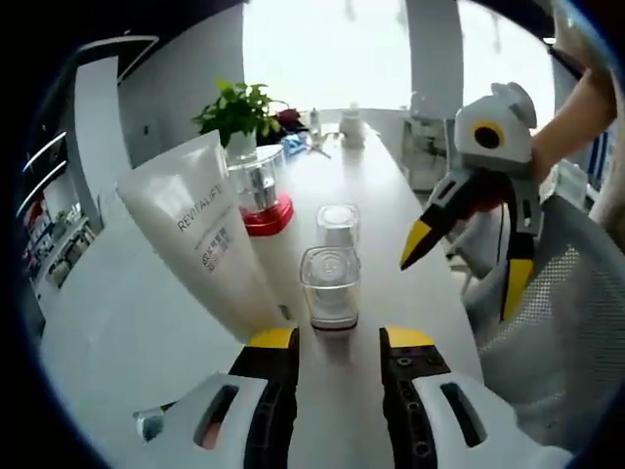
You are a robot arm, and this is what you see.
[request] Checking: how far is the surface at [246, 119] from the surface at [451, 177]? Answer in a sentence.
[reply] Taking depth into account, the surface at [246, 119] and the surface at [451, 177] are 757 millimetres apart.
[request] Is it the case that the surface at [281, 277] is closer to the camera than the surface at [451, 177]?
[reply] Yes
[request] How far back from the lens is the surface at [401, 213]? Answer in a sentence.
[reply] Relative to the camera, the surface at [401, 213] sits at a depth of 355 millimetres.
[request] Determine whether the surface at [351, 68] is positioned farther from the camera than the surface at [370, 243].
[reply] Yes
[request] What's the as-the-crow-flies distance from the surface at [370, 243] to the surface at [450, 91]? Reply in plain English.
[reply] Straight-line distance, the surface at [370, 243] to the surface at [450, 91]: 2336 millimetres.
